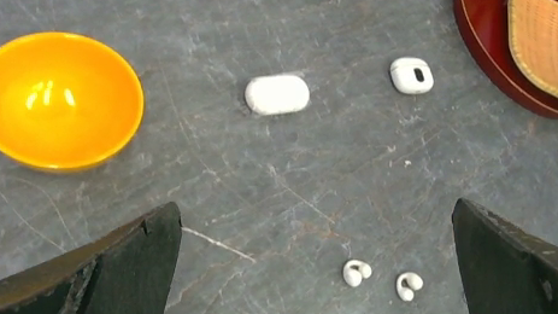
How far off are the gripper fingertips from the bowl at (x=56, y=99)? -> The bowl at (x=56, y=99) is 12.3 in away.
How far off are the gripper fingertips from the small white earbud at (x=409, y=281)? -> The small white earbud at (x=409, y=281) is 13.4 in away.
